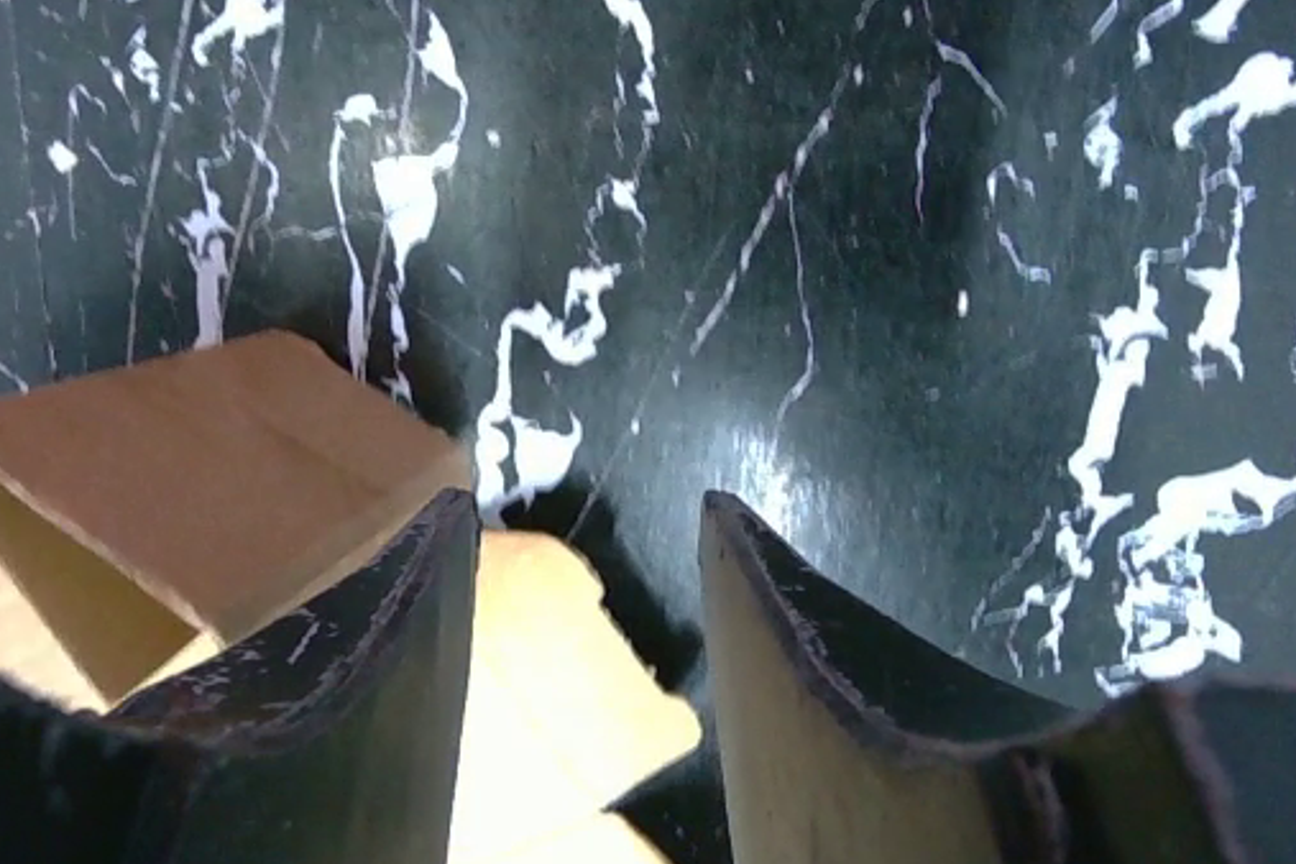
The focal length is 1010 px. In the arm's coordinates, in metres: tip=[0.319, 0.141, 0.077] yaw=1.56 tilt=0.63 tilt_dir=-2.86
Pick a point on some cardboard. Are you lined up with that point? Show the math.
Cardboard: pixel (77, 535)
Spot straight below the gripper: (659, 402)
Offset right in the image ≈ -0.069 m
Offset up in the image ≈ 0.002 m
Image right, in the arm's axes = (cos(yaw), sin(yaw)) = (cos(1.56), sin(1.56)) = (0.011, 1.000)
Image up, in the arm's axes = (-sin(yaw), cos(yaw)) = (-1.000, 0.011)
Move = offset right * image right + offset up * image up = -0.069 * (0.011, 1.000) + 0.002 * (-1.000, 0.011) = (-0.003, -0.069) m
Target = tip + move = (0.319, 0.141) + (-0.003, -0.069) = (0.316, 0.072) m
Length of the move = sqrt((-0.003)^2 + (-0.069)^2) = 0.069 m
Lined up (within 0.02 m)? 0.069 >= 0.02, so no
